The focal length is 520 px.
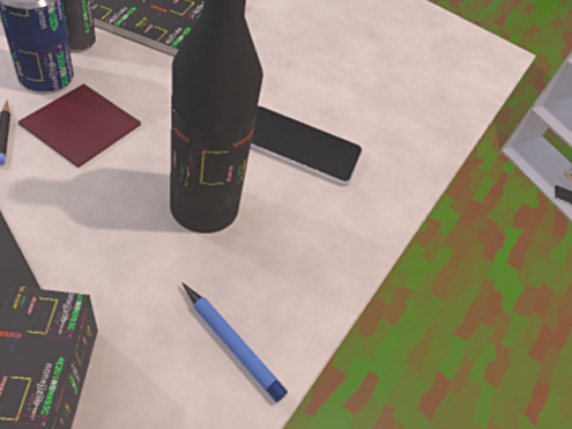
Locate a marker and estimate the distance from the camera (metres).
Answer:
(237, 346), 0.472 metres

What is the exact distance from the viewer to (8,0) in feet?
1.76

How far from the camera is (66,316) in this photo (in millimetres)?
401

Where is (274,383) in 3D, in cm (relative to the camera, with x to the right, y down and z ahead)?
(-1.0, 14.7, 45.7)

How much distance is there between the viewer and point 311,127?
671 mm

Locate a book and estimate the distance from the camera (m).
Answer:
(142,0), 0.760 m

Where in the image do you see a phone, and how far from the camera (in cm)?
(305, 147), 64.8 cm

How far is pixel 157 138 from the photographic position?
2.045ft

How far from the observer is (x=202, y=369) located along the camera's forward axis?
18.40 inches

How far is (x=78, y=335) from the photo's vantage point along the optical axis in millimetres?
396

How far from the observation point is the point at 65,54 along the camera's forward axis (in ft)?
2.01

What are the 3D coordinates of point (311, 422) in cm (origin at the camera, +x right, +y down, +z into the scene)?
(6.1, 50.1, 126.8)

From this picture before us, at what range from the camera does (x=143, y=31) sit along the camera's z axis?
716 millimetres
